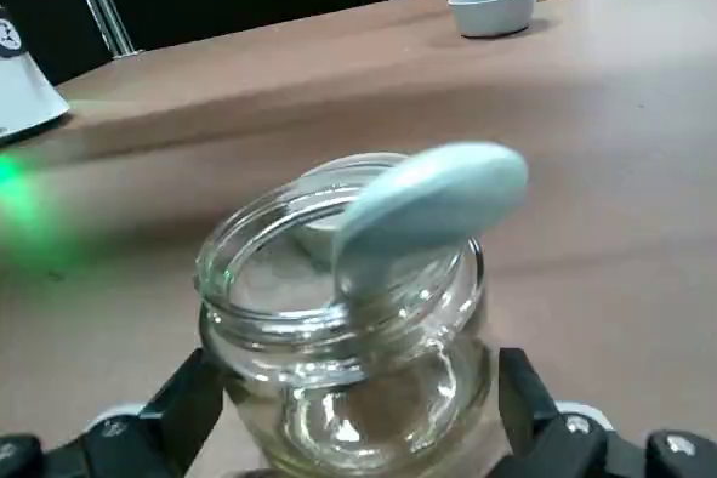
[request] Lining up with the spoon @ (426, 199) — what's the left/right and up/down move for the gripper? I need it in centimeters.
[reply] right: 1.8, up: 5.5
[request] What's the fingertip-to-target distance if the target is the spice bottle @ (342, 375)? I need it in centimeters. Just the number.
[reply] 3.5
